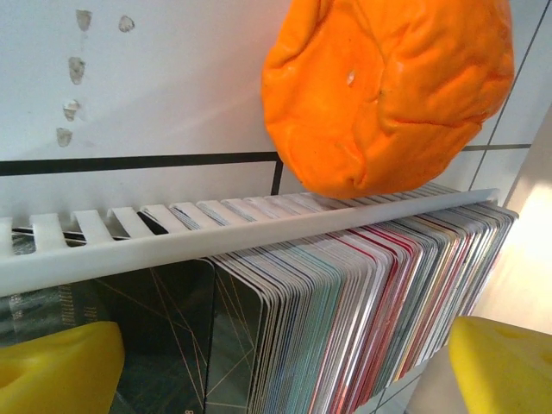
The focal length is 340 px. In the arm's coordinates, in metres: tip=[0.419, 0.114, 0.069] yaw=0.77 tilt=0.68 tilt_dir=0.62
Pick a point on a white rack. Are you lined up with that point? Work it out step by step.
White rack: pixel (216, 237)
Where the gripper would land, going straight down: (283, 336)
Error right in the picture ≈ -0.008 m
Error up in the picture ≈ 0.030 m
Picture right, in the arm's axes = (cos(yaw), sin(yaw)) = (cos(0.77), sin(0.77)) = (0.718, 0.696)
Picture up, in the arm's axes = (-sin(yaw), cos(yaw)) = (-0.696, 0.718)
Move = error right × picture right + error up × picture up = -0.008 × (0.718, 0.696) + 0.030 × (-0.696, 0.718) = (-0.027, 0.016) m
Target = tip + move = (0.419, 0.114) + (-0.027, 0.016) = (0.392, 0.130) m
Distance to move = √((-0.027)² + 0.016²) = 0.031 m
Lined up (within 0.02 m)? 0.031 ≥ 0.02, so no
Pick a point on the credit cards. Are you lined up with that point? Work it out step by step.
Credit cards: pixel (362, 294)
Where the gripper would land, going straight down: (283, 336)
Error right in the picture ≈ 0.028 m
Error up in the picture ≈ 0.000 m
Picture right, in the arm's axes = (cos(yaw), sin(yaw)) = (cos(0.77), sin(0.77)) = (0.718, 0.696)
Picture up, in the arm's axes = (-sin(yaw), cos(yaw)) = (-0.696, 0.718)
Move = error right × picture right + error up × picture up = 0.028 × (0.718, 0.696) + 0.000 × (-0.696, 0.718) = (0.020, 0.019) m
Target = tip + move = (0.419, 0.114) + (0.020, 0.019) = (0.439, 0.133) m
Distance to move = √(0.020² + 0.019²) = 0.028 m
Lined up (within 0.02 m)? 0.028 ≥ 0.02, so no
